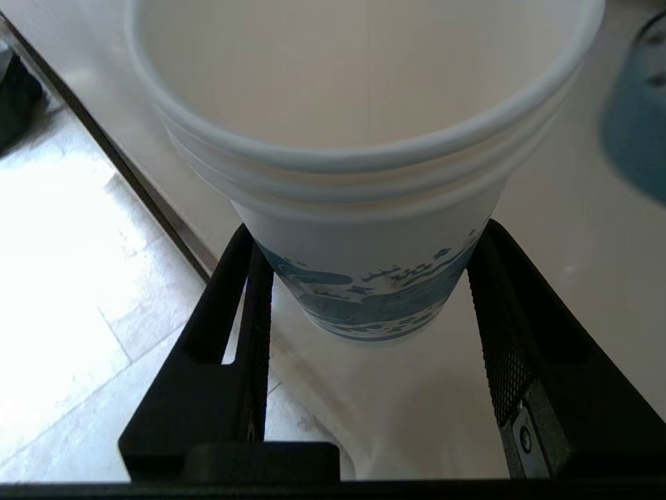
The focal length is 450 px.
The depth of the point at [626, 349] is 0.203 meters.
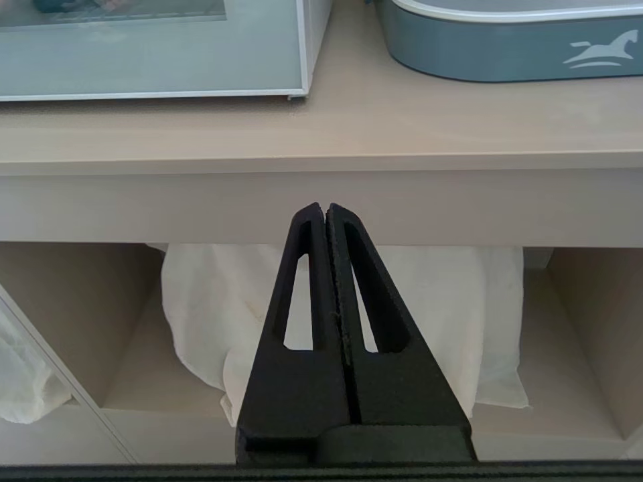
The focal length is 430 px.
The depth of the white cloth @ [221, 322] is 0.646 meters.
